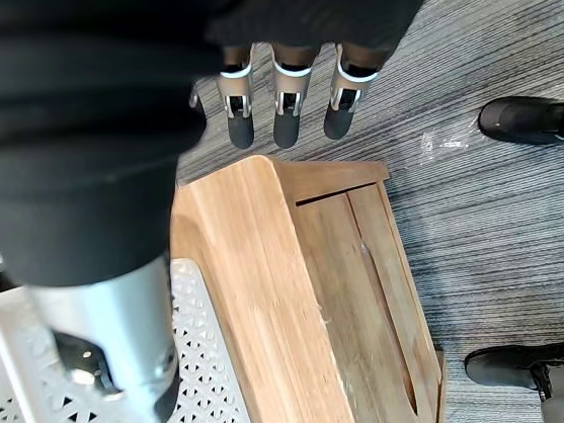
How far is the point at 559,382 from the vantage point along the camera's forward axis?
1.485 ft

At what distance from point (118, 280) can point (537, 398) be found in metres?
0.778

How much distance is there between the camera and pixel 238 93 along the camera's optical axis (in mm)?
147

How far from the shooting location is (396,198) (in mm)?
615

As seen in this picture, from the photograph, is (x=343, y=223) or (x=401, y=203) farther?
(x=401, y=203)

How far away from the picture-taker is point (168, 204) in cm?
6.6

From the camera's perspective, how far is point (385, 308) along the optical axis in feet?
1.154

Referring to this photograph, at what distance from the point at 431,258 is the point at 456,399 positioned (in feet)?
0.996

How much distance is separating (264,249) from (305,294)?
43mm

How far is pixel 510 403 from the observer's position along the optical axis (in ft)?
1.912

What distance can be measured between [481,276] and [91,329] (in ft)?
2.166

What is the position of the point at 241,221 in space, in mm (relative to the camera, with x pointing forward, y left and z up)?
(225, 30, -7)

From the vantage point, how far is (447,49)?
1.751 ft

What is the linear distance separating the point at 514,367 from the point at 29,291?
2.264 feet

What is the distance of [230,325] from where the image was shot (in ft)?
0.817

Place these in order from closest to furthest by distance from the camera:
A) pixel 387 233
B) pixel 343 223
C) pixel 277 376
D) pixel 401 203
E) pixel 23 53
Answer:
pixel 23 53
pixel 277 376
pixel 343 223
pixel 387 233
pixel 401 203

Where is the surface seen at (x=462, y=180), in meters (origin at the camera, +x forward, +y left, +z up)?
(0.562, -0.321, 0.055)

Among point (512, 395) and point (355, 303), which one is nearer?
point (355, 303)

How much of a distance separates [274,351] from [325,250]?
90 mm

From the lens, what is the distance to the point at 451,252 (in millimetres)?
588

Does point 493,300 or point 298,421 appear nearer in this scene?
point 298,421

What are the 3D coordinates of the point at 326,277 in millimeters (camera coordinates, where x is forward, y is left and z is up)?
(242, -35, -53)

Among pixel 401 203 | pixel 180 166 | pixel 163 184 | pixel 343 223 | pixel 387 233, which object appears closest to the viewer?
pixel 163 184
